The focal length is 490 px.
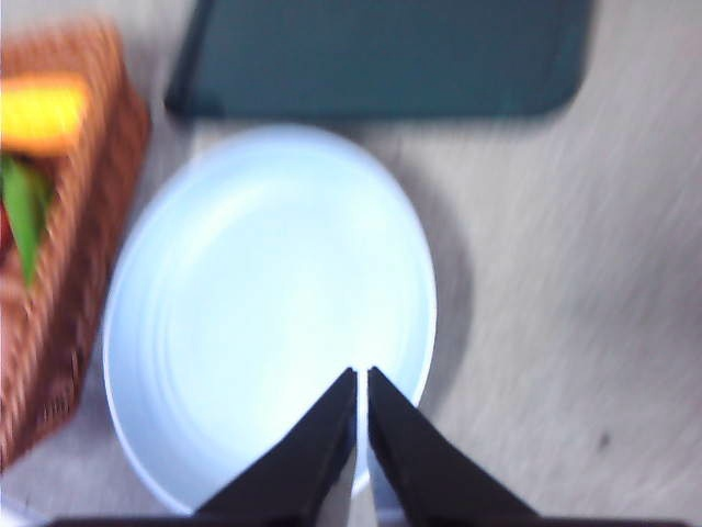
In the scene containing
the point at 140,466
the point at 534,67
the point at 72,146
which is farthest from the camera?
the point at 72,146

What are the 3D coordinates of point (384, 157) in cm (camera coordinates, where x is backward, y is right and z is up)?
(-26.1, 1.3, 5.5)

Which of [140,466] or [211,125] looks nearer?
[140,466]

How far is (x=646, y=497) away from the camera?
18.1 centimetres

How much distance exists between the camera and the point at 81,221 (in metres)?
0.29

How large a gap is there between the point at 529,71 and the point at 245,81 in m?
0.17

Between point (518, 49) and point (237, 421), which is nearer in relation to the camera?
point (518, 49)

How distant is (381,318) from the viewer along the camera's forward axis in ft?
0.79

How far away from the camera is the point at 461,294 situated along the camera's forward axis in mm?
228

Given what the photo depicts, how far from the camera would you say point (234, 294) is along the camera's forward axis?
284 millimetres

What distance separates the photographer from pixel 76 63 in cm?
34.1

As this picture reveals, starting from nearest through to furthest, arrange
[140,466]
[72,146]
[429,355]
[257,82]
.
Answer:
[429,355], [140,466], [72,146], [257,82]

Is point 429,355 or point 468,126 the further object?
point 468,126

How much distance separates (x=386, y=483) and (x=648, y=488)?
14.8cm

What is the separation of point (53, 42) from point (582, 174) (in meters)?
0.34

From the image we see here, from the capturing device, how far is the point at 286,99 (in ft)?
0.96

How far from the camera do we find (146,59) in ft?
1.20

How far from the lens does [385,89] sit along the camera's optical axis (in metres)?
0.26

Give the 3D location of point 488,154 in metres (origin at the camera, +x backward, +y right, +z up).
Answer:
(-0.237, 0.061, 0.052)

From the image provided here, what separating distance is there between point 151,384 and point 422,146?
0.20 m

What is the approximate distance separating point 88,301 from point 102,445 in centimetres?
8.8

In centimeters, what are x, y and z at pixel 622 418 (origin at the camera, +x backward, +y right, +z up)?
(-19.0, 10.0, -6.0)

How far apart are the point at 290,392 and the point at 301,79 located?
0.581 ft
